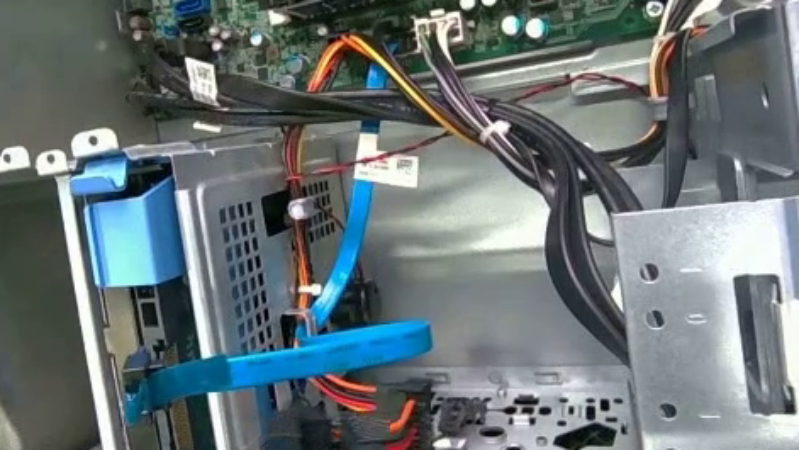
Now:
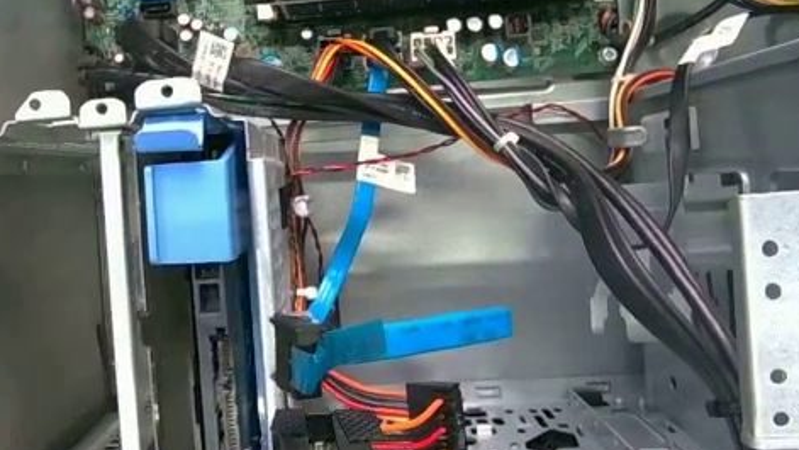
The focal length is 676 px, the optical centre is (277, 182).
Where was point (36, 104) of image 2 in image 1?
[8, 158]
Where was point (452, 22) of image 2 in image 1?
[465, 0]
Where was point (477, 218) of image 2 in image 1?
[525, 198]
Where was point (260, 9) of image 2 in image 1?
[270, 15]
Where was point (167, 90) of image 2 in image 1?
[93, 140]
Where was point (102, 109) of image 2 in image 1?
[51, 159]
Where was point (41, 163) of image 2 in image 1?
hidden
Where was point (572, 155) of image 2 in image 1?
[564, 140]
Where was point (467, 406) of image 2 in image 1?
[516, 394]
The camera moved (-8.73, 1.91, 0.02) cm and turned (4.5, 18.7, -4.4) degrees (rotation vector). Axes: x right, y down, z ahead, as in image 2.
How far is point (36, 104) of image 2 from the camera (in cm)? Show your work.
In image 1: (8, 158)
Lens distortion: small
Without the rotation = (8, 158) rotated by (-4.5, -18.7, 4.4) degrees = (-296, 177)
Shift in x = -296 - 36 = -332 px
Pixels from centre = -296 - 277 = -573 px
Depth = (focal length * move right - pixels from centre * move ahead) / shift = (676 * (-8.73) - (-573) * 0.02) / (-332) = (-5901.48 - (-11.46)) / (-332) = -5890.02 / (-332) = 17.7 cm
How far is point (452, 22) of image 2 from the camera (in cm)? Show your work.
In image 1: (465, 0)
Lens distortion: small
Without the rotation = (465, 0) rotated by (-4.5, -18.7, 4.4) degrees = (249, 68)
Shift in x = 249 - 452 = -203 px
Pixels from centre = 249 - 277 = -28 px
Depth = (focal length * move right - pixels from centre * move ahead) / shift = (676 * (-8.73) - (-28) * 0.02) / (-203) = (-5901.48 - (-0.56)) / (-203) = -5900.92 / (-203) = 29.1 cm
